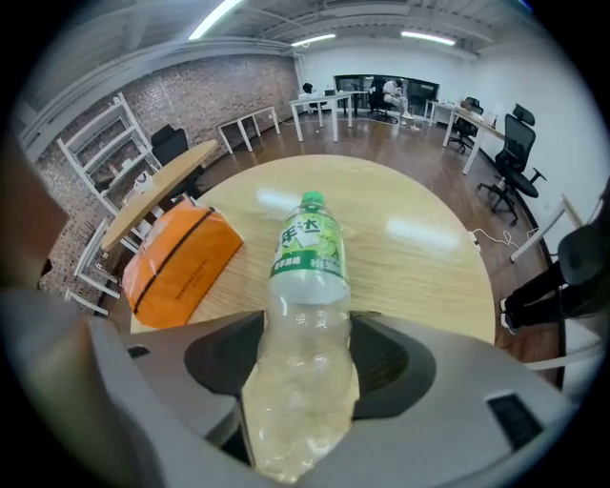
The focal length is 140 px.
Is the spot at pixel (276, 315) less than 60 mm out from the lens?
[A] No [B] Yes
[A] No
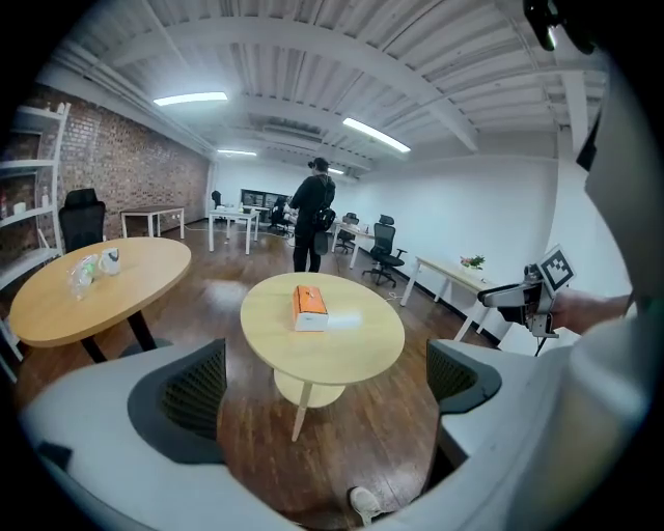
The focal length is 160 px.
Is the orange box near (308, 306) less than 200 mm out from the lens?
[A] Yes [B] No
[B] No
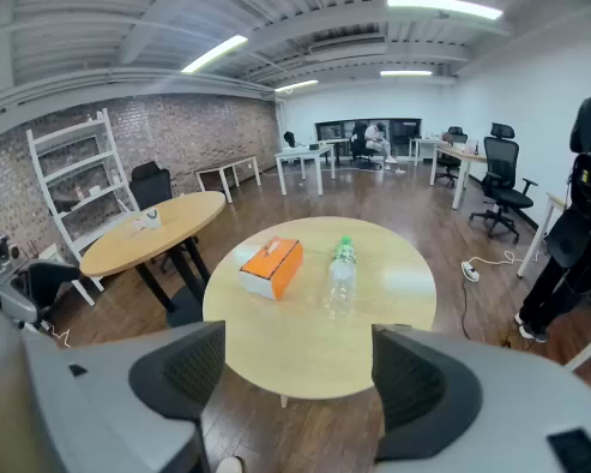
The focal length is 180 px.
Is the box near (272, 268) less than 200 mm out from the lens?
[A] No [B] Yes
[A] No
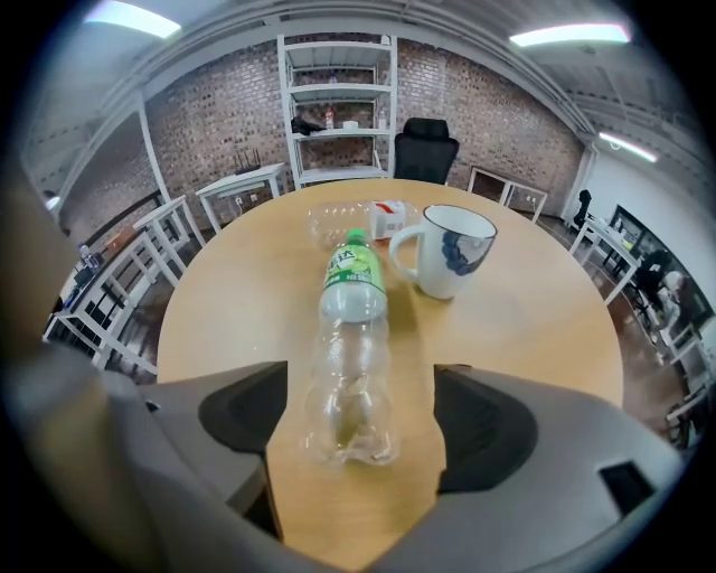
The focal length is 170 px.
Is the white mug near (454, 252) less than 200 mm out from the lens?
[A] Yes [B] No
[A] Yes
